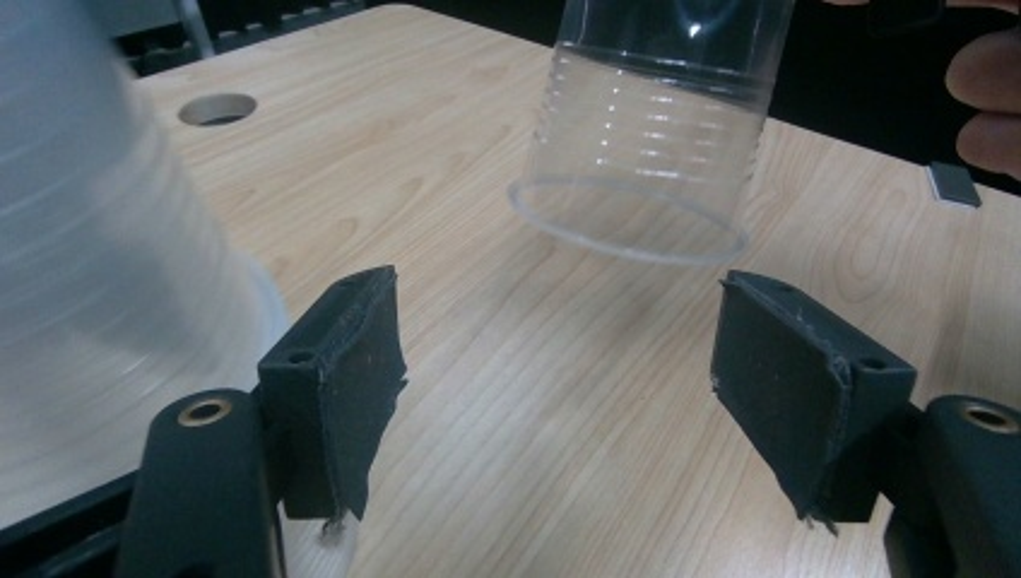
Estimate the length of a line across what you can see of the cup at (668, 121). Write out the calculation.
Real size ≈ 5.4 cm
Endpoints: (546, 98), (756, 138)
Size in pixels = √((756 − 546)² + (138 − 98)²) = 214 px
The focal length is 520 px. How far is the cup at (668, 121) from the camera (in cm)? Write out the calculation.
Depth = focal length × real size ÷ size in pixels = 520 × 5.4 ÷ 214 = 13.1 cm
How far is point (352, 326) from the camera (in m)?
0.078
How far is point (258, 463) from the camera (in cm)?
5.6
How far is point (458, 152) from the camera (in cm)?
32.7
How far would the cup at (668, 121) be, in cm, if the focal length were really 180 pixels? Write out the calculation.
Depth = focal length × real size ÷ size in pixels = 180 × 5.4 ÷ 214 = 4.5 cm
